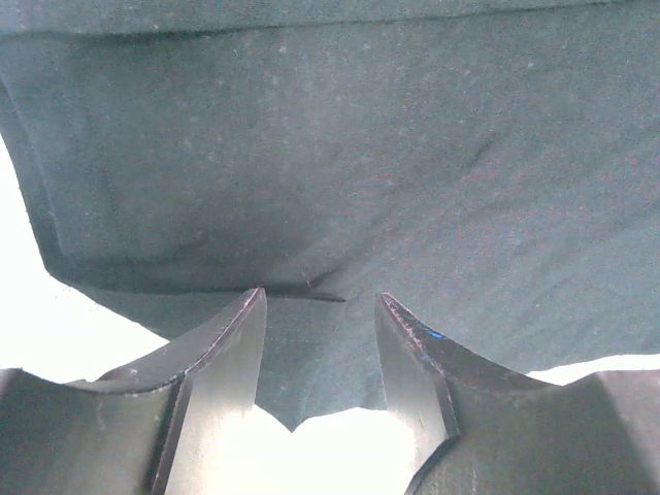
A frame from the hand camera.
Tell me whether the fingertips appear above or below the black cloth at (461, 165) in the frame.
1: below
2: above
1: below
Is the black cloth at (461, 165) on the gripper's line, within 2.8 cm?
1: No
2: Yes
1: No
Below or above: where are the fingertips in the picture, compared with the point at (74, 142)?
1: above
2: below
2: below
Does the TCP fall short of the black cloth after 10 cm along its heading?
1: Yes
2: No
2: No
